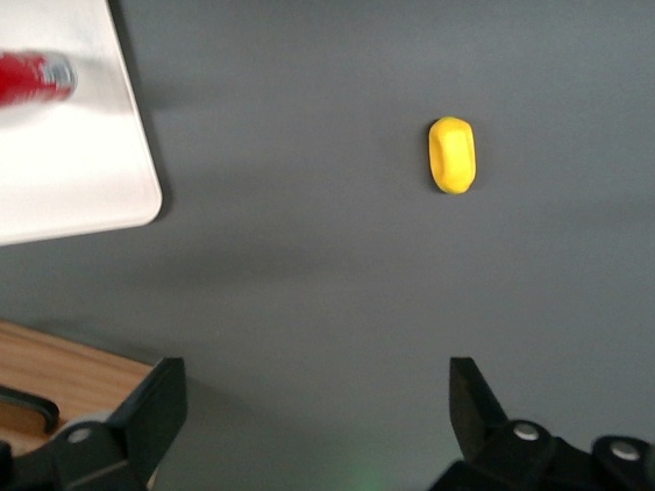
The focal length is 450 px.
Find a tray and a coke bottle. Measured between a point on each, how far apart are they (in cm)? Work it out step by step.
Tray: pixel (66, 177), depth ≈ 50.0 cm
Coke bottle: pixel (11, 80), depth ≈ 37.2 cm
Offset across the image ≈ 7.8 cm
Depth offset = 50.0 - 37.2 = 12.8 cm
Distance = √(offset across the image² + depth offset²) = √(7.8² + 12.8²) = 15.0 cm
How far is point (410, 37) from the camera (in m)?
0.459
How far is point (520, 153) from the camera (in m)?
0.498
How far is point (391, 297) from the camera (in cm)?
55.5
